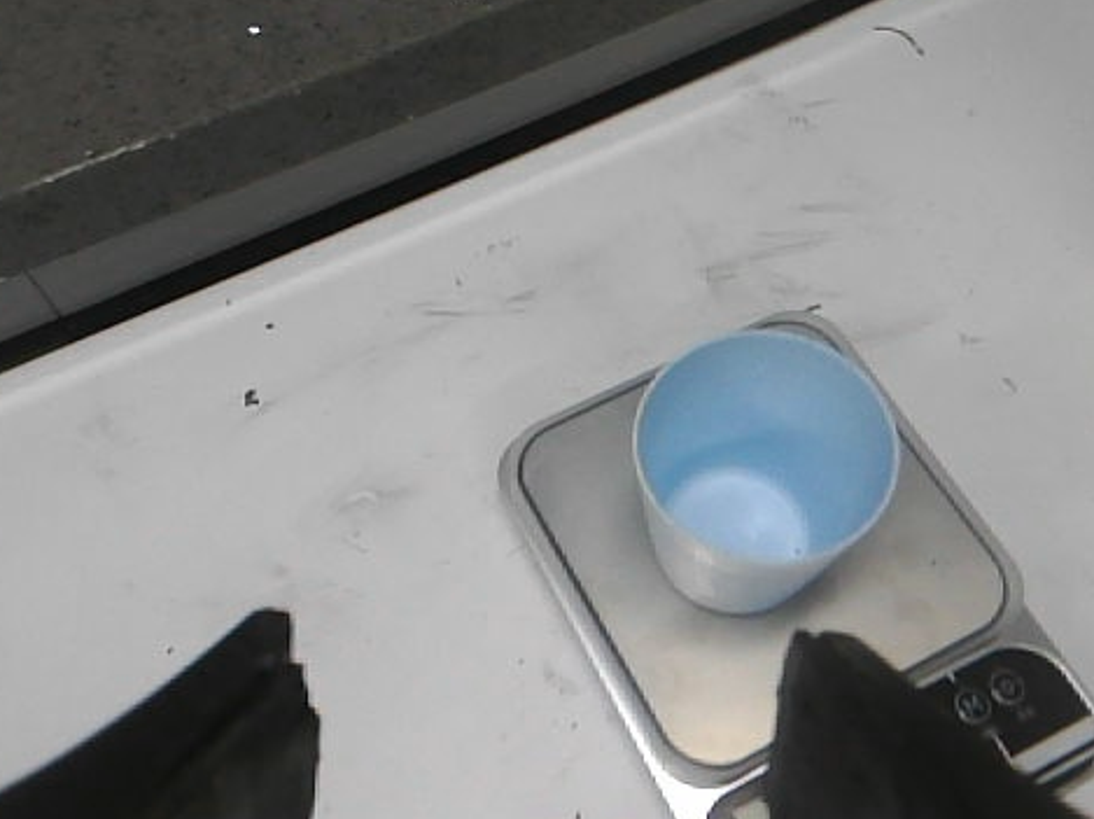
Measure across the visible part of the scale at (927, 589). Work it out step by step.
True span: about 14.3 cm
Opposite edges: (620, 710), (970, 509)
Span in the image = sqrt((970 - 620)^2 + (710 - 509)^2) = 404 px
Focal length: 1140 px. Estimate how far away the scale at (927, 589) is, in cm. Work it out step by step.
Depth = focal length * true span / span in the image = 1140 * 14.3 / 404 = 40.4 cm
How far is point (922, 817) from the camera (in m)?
0.086
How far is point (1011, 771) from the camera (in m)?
0.087
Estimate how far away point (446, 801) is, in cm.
40.0
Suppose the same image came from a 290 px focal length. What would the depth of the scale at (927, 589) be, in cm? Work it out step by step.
Depth = focal length * true span / span in the image = 290 * 14.3 / 404 = 10.3 cm
